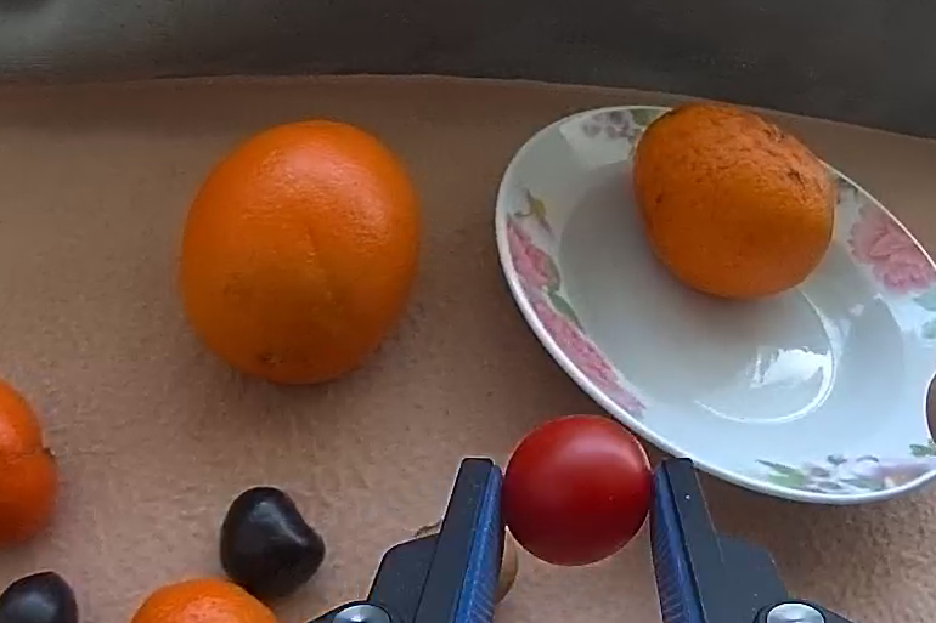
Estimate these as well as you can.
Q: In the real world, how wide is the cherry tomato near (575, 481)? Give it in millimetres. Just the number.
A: 23
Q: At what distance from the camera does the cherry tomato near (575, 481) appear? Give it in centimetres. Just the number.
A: 11.2
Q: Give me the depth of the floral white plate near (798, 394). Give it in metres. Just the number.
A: 0.244
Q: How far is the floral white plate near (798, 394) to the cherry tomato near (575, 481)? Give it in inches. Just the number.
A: 6.0
